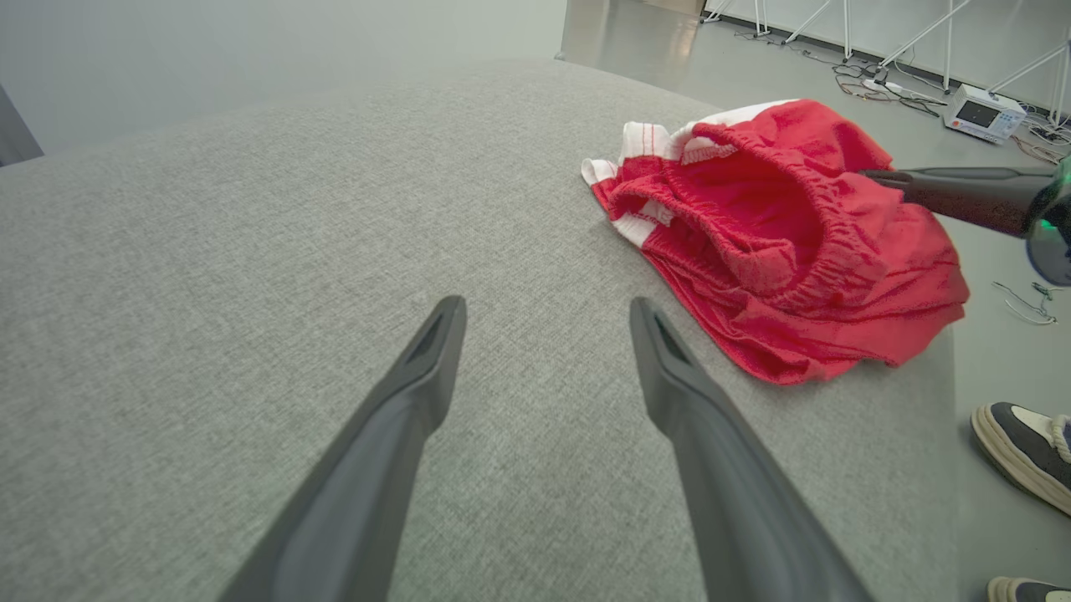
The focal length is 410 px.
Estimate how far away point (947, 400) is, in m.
0.18
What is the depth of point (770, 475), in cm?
6.2
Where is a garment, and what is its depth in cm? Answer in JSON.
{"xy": [778, 242], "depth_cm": 16.1}
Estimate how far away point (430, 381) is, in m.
0.08
